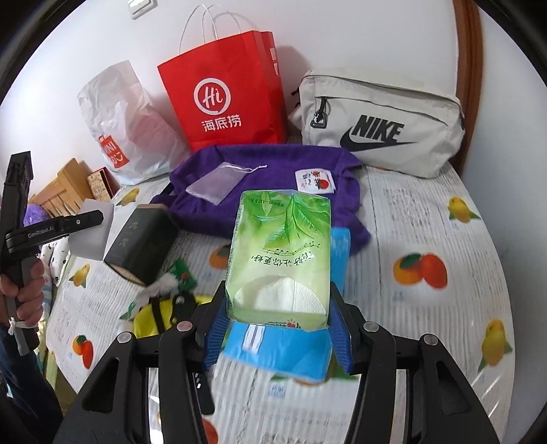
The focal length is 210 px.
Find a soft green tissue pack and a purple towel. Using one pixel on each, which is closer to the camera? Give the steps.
Soft green tissue pack: at (278, 279), depth ≈ 10.3 cm
Purple towel: at (196, 214), depth ≈ 29.8 cm
Comparison: 10.3 < 29.8
Answer: soft green tissue pack
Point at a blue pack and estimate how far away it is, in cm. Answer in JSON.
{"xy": [295, 353], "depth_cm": 14.6}
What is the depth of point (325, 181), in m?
0.34
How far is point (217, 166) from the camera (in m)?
0.43
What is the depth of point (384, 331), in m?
0.07
